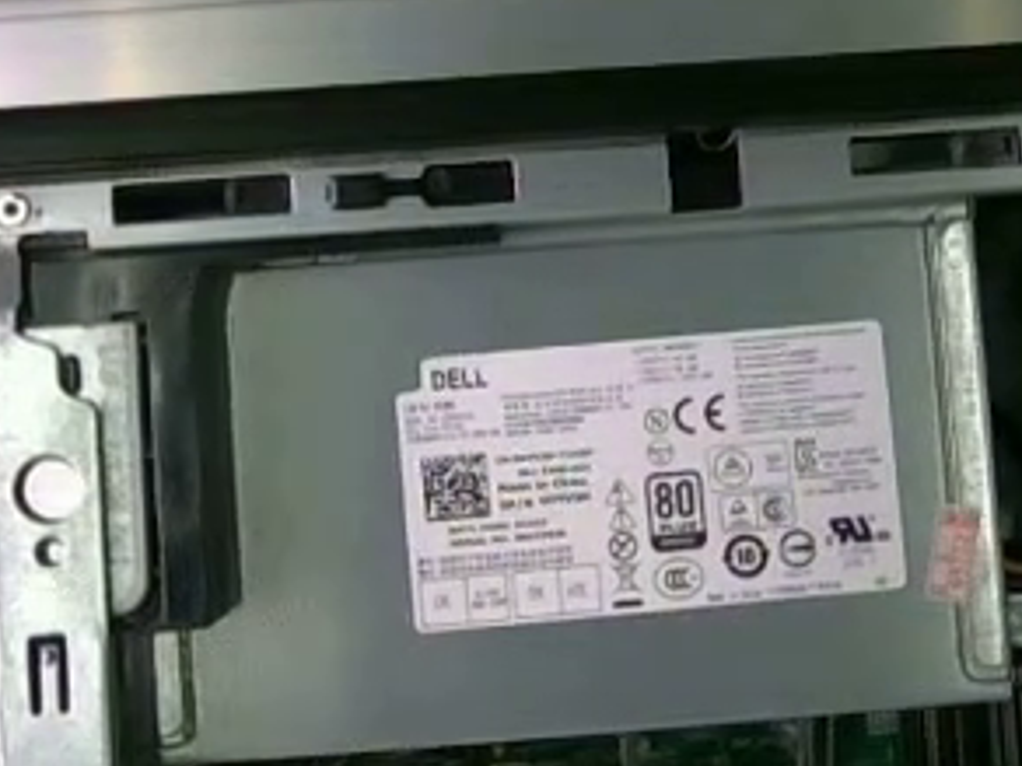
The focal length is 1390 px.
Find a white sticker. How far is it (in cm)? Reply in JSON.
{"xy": [670, 473], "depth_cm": 21.7}
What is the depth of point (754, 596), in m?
0.216
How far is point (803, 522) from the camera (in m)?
0.217
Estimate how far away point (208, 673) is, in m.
0.213
